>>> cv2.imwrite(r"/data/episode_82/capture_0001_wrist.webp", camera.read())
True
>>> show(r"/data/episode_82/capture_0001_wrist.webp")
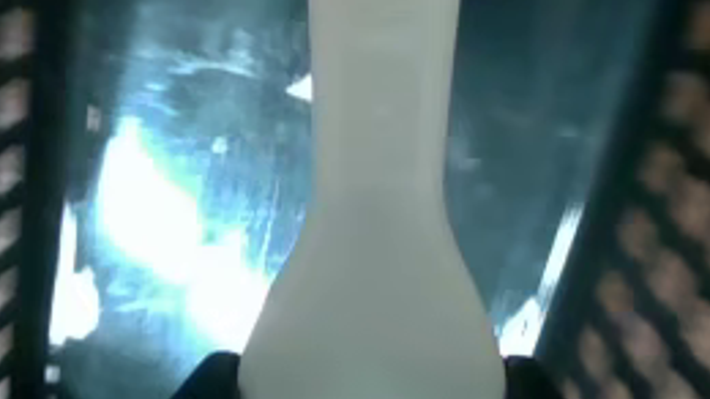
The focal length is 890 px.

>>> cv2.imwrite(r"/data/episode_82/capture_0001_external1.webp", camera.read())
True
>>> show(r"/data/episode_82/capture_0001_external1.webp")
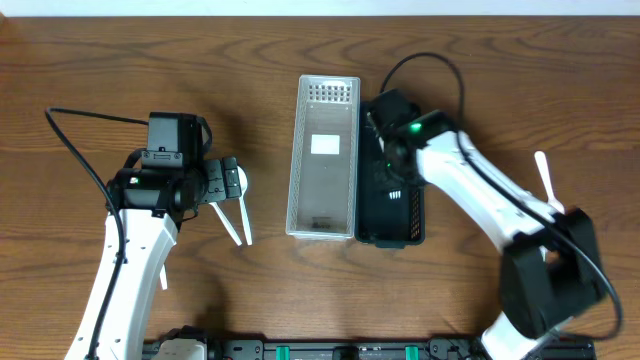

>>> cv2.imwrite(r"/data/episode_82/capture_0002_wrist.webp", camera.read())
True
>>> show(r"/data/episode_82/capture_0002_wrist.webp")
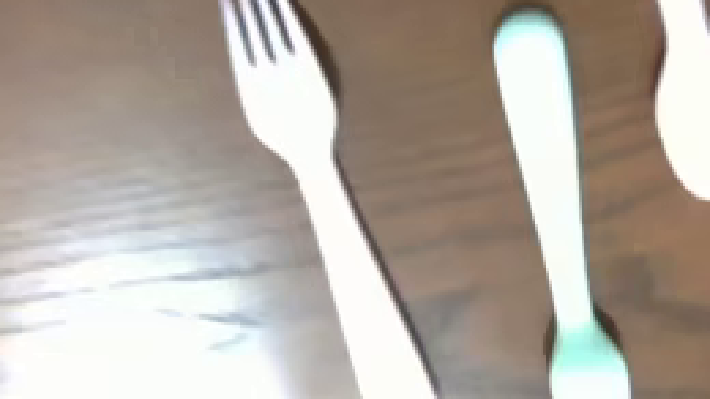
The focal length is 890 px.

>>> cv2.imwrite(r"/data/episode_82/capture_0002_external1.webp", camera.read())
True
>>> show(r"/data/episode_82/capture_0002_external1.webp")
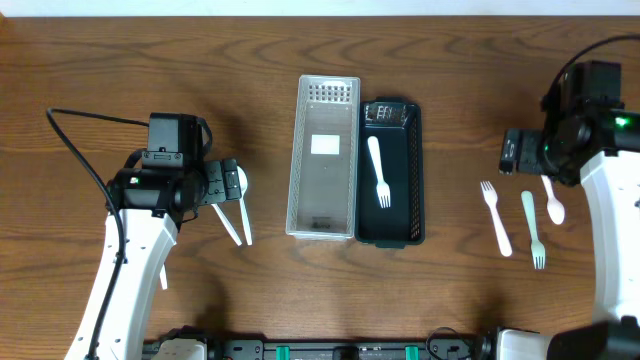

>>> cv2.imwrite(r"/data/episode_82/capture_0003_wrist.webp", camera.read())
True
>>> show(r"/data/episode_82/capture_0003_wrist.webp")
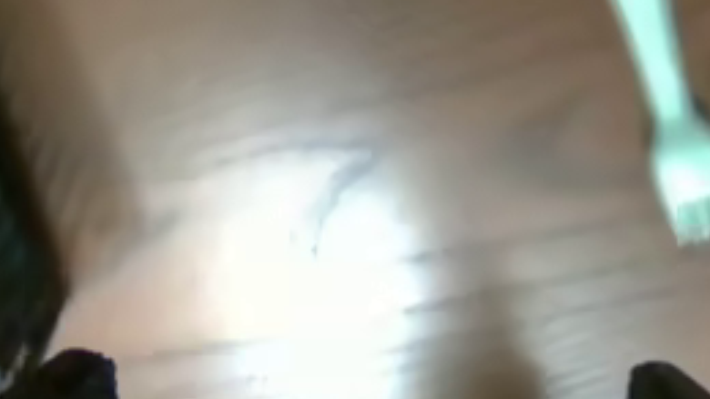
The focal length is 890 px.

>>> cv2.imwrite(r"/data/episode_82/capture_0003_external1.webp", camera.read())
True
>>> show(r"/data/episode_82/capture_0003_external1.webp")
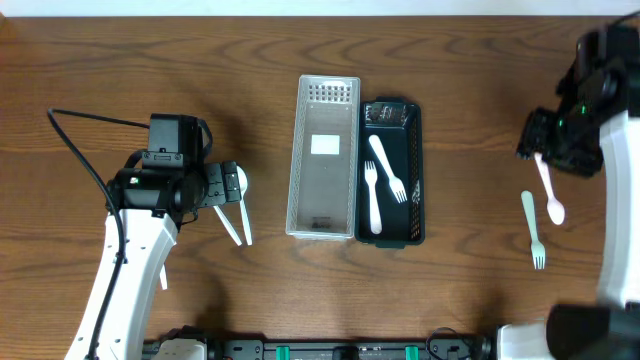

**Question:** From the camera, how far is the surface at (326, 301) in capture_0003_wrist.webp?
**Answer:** 36.7 centimeters

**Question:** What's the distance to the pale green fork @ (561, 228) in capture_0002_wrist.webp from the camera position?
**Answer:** 29.2 centimeters

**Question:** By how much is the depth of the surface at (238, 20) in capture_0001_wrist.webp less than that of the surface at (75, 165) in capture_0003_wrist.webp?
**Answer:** 19.1 centimeters

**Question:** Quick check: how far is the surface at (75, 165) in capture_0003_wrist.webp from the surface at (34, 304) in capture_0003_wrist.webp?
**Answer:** 5.5 centimeters

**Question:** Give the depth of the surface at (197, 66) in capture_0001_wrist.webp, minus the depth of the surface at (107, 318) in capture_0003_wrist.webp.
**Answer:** -21.5 centimeters

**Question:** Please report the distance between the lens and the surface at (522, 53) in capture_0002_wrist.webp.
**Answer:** 26.9 centimeters

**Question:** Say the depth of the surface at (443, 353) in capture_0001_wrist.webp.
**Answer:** 8.5 centimeters

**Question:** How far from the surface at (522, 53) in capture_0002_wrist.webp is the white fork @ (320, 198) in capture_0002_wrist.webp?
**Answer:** 7.8 centimeters

